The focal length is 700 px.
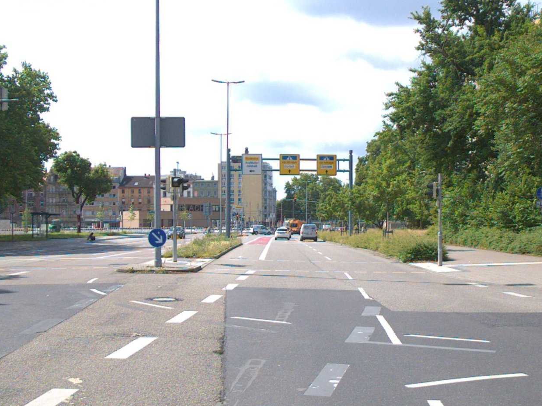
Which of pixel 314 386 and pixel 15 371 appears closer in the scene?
pixel 314 386

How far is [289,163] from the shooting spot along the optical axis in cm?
6135

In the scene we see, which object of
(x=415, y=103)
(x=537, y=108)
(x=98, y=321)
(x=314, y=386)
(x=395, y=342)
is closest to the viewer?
(x=314, y=386)

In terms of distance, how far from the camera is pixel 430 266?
2595 cm

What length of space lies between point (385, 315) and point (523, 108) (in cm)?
2345

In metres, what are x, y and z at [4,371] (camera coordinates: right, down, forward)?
(-2.72, 1.64, 7.24)

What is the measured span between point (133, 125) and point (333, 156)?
3973 centimetres

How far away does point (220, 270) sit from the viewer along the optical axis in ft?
76.5

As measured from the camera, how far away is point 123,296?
1445 centimetres

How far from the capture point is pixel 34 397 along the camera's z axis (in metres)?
6.17

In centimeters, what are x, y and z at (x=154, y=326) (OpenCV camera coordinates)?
(-168, 171, 1022)

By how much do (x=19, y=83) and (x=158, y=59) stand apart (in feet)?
112

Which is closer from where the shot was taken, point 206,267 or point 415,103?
point 206,267

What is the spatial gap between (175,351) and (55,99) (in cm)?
5211

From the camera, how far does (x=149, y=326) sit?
33.5 feet

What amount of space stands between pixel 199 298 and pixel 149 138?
1013 cm

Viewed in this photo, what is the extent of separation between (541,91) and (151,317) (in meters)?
27.5

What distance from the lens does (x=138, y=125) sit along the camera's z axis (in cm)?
2322

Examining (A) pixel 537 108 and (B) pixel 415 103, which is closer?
(A) pixel 537 108

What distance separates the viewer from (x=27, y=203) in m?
67.2

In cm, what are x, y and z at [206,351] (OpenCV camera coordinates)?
(-76, 167, 830)

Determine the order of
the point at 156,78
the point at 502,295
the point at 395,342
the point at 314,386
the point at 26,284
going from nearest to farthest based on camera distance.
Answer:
the point at 314,386, the point at 395,342, the point at 502,295, the point at 26,284, the point at 156,78

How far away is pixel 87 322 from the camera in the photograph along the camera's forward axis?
10657 millimetres
